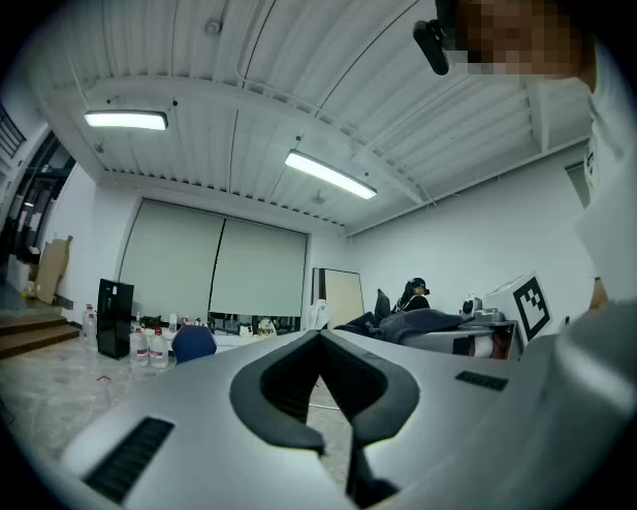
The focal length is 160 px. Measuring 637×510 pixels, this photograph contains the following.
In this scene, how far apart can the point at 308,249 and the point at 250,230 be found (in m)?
1.25

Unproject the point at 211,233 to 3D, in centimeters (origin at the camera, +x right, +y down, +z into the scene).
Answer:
(-198.6, -39.5, 254.9)

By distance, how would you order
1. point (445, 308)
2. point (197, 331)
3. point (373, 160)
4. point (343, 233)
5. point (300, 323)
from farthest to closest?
point (343, 233)
point (300, 323)
point (445, 308)
point (373, 160)
point (197, 331)

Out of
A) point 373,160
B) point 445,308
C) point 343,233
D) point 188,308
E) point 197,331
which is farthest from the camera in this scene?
point 343,233

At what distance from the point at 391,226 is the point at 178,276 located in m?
4.01

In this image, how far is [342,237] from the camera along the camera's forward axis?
3.72 meters

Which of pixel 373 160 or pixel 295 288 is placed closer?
pixel 373 160

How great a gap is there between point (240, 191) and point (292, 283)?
2040 millimetres

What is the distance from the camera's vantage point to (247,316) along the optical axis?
2686mm

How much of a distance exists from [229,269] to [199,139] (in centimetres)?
210.4

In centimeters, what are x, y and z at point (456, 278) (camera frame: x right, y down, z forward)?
(190.7, 31.9, 173.3)

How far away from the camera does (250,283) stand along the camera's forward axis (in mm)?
2745

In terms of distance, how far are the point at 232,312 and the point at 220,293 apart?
1.307 feet

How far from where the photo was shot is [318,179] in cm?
222.0

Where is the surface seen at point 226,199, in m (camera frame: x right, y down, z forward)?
(-1.667, -1.008, 2.516)

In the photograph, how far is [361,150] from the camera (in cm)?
144.6

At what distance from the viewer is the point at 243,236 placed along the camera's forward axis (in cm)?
282.6

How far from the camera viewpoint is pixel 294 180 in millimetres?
2266

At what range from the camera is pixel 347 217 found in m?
3.30

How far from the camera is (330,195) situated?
2.60m

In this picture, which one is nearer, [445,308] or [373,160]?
[373,160]

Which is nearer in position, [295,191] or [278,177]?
[278,177]

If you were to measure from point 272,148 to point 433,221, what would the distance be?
8.415 feet
